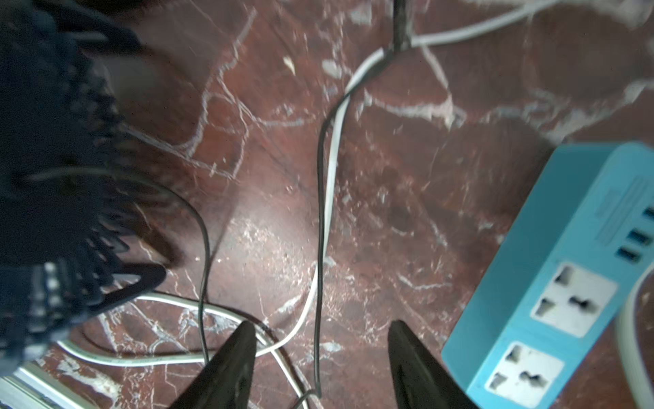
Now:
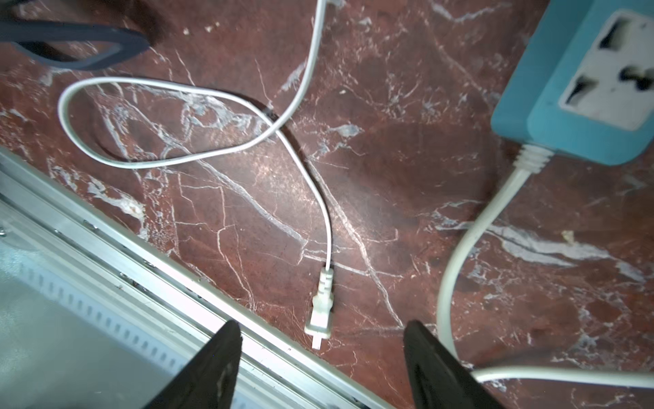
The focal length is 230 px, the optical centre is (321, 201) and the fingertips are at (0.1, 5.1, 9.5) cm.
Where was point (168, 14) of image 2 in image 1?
[183, 244]
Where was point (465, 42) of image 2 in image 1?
[422, 301]
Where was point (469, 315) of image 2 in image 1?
out of view
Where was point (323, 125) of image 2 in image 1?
[311, 340]
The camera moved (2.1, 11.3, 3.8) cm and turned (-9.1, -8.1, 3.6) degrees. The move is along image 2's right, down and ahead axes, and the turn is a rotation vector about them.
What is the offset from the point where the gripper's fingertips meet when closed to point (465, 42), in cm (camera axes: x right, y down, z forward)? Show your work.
In image 1: (422, 301)
Lens distortion: small, but non-square pixels can throw off triangulation
Depth by eye ~ 12.1 cm
Right of the camera ~ 7.6 cm
Down from the camera ~ -7.8 cm
From the fingertips = (right, down, depth) - fingertips = (7.6, -7.8, 12.1) - (0.1, 5.1, 9.5) = (7.5, -12.9, 2.6) cm
Between the fingers? no
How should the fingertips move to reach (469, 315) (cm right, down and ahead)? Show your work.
In image 1: out of view, so can't triangulate
Depth by eye ~ 17.3 cm
Right of the camera ~ 11.2 cm
Down from the camera ~ 8.1 cm
From the fingertips = (right, down, depth) - fingertips = (11.2, 8.1, 17.3) - (0.1, 5.1, 9.5) = (11.1, 3.0, 7.8) cm
Between the fingers? no
